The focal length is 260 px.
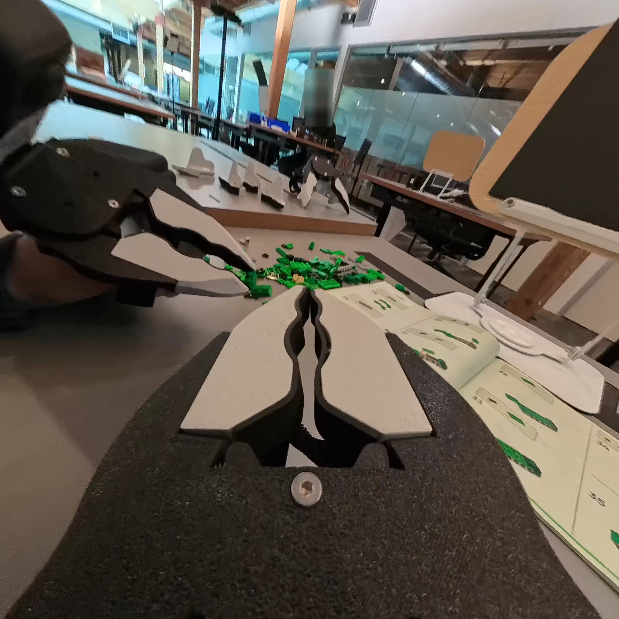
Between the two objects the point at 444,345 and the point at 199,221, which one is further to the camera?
the point at 444,345

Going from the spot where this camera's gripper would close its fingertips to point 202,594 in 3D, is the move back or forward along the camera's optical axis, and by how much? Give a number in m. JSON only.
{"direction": "back", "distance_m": 0.106}

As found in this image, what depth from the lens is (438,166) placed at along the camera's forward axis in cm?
171.6

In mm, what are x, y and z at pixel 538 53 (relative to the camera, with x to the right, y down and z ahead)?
(2488, -2775, 2817)

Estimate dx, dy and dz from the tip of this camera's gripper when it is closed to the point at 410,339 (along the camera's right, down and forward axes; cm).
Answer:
(10.9, 4.2, 13.6)

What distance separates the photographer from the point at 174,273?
0.178 meters

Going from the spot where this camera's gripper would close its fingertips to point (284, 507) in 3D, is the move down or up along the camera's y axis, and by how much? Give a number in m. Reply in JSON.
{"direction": "down", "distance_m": 0.045}

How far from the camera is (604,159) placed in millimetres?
296

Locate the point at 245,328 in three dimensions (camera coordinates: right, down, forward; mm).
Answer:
(-24, 7, 97)

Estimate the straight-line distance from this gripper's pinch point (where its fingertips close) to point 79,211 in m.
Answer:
0.148

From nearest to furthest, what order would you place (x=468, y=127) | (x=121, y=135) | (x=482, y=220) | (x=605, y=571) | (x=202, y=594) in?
(x=202, y=594), (x=605, y=571), (x=121, y=135), (x=482, y=220), (x=468, y=127)

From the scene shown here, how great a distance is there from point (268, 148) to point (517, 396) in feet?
13.343

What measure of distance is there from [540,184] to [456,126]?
4.301 meters

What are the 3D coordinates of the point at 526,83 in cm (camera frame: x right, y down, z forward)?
(244.8, -254.3, 292.4)

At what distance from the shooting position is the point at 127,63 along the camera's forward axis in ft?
15.112

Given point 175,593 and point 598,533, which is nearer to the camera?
point 175,593

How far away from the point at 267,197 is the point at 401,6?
5535 mm

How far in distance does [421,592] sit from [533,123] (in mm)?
509

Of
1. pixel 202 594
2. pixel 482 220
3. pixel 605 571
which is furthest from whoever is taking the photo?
pixel 482 220

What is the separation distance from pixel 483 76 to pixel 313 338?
4.681 m

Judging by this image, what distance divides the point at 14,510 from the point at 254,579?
14.6cm

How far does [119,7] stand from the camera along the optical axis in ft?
14.917

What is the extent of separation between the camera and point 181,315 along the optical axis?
0.790ft

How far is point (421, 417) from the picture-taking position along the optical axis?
6.7 centimetres

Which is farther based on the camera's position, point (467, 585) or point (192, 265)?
point (192, 265)

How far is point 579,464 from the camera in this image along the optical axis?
0.219m

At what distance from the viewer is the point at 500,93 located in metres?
3.119
